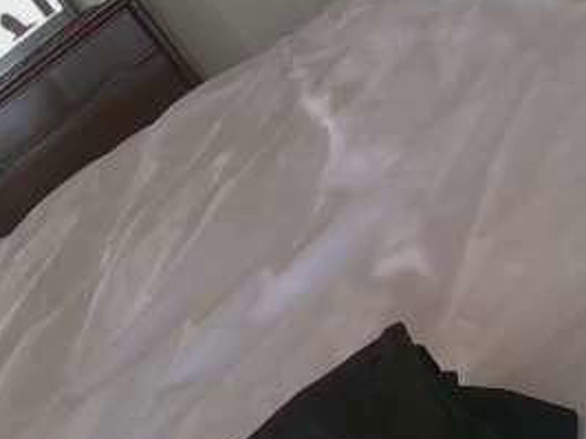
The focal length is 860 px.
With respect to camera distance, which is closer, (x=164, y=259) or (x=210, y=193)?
(x=164, y=259)

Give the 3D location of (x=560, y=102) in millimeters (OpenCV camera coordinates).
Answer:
(155, -68, 499)

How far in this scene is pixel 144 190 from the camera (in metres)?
1.167

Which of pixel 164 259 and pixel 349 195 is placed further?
pixel 164 259

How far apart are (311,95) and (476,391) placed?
2.365 feet

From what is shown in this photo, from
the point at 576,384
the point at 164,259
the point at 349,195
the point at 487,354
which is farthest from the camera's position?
the point at 164,259

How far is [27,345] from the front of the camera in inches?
33.25

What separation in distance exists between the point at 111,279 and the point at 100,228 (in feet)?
0.967

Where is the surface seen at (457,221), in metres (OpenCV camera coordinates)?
(0.091, 0.001, 0.475)

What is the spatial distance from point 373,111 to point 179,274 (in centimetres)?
21.3

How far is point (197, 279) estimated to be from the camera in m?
0.685

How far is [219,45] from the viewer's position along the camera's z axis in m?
3.653

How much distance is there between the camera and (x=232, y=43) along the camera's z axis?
3654 millimetres

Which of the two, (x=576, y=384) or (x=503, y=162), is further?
(x=503, y=162)

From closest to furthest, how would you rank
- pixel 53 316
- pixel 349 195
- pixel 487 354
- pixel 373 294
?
pixel 487 354 < pixel 373 294 < pixel 349 195 < pixel 53 316

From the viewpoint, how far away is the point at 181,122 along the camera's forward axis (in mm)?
1515

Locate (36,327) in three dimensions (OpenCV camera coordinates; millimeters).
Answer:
(-249, 108, 879)

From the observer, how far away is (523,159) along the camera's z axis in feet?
1.559

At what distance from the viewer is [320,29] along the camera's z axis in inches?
60.44

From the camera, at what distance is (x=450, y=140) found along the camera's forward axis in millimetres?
560

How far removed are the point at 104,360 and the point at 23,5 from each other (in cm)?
311.4

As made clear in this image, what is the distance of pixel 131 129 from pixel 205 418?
281.9cm

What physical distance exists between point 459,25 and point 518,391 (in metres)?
0.520
